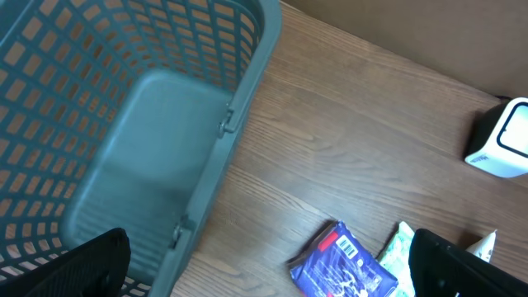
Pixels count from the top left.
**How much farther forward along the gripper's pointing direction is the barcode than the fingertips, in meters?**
approx. 0.244 metres

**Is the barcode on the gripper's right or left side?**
right

